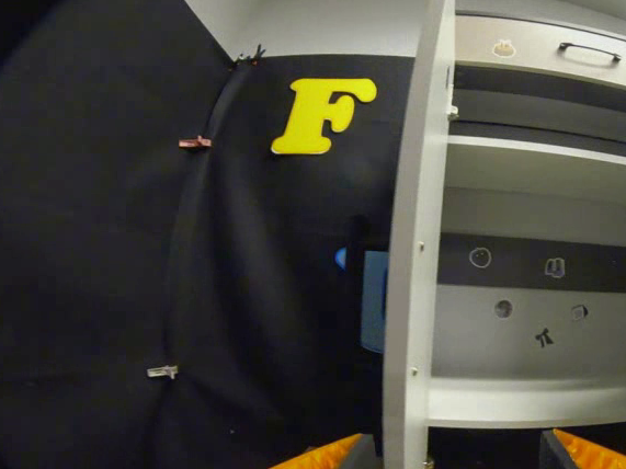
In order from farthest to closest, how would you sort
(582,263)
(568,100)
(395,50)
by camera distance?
(395,50) > (582,263) > (568,100)

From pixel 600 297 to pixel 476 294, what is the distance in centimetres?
28.2

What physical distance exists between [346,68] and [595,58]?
85.5cm

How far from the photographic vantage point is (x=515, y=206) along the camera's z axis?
0.647m

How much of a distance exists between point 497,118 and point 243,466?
4.359ft

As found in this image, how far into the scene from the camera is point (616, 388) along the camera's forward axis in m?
0.392

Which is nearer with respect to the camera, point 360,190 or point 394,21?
point 360,190

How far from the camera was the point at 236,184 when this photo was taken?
3.357ft

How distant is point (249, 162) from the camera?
3.433 feet

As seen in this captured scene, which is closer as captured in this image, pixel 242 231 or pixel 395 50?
pixel 242 231

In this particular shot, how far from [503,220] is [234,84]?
98.6cm

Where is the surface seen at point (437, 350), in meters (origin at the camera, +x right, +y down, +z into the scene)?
(0.252, 0.278, 0.665)

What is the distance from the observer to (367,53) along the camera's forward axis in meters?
1.140

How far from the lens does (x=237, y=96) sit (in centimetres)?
109.8

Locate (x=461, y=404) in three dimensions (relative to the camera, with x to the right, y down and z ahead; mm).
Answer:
(204, 293, 434)

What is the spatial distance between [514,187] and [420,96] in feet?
1.736

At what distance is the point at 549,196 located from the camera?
620mm

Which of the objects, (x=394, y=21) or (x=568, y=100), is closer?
(x=568, y=100)

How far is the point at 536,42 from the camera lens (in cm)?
44.4

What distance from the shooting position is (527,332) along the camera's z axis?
0.595m

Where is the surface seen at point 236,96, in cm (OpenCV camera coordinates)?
(-29.9, -51.0, 109.2)

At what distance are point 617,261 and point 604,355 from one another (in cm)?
25.0

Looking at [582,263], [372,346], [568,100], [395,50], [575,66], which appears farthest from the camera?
[395,50]
